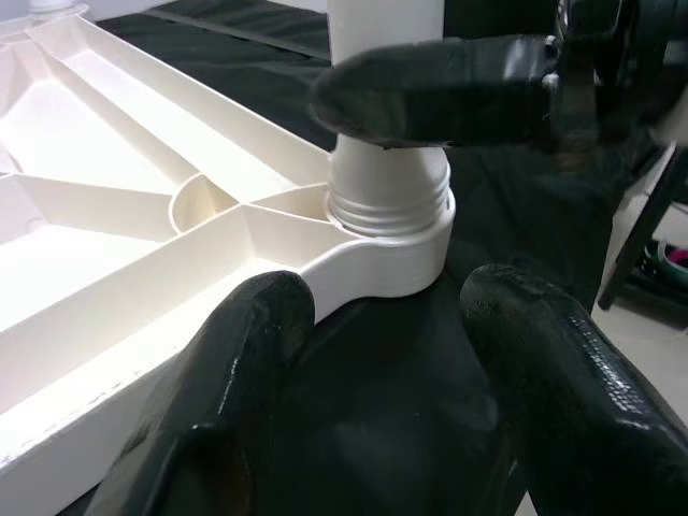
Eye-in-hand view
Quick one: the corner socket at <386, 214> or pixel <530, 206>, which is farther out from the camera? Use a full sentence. When pixel <530, 206> and the corner socket at <386, 214> are compared by camera distance, the farther is pixel <530, 206>.
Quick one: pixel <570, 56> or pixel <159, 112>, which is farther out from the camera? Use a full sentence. When pixel <159, 112> and pixel <570, 56> are compared by camera distance, the farther is pixel <159, 112>.
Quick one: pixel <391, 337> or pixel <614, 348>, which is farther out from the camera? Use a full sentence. When pixel <614, 348> and pixel <391, 337> are compared by camera distance, the farther is pixel <391, 337>.
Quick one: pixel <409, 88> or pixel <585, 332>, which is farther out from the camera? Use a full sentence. When pixel <585, 332> and pixel <409, 88> are compared by camera distance, the farther is pixel <409, 88>.
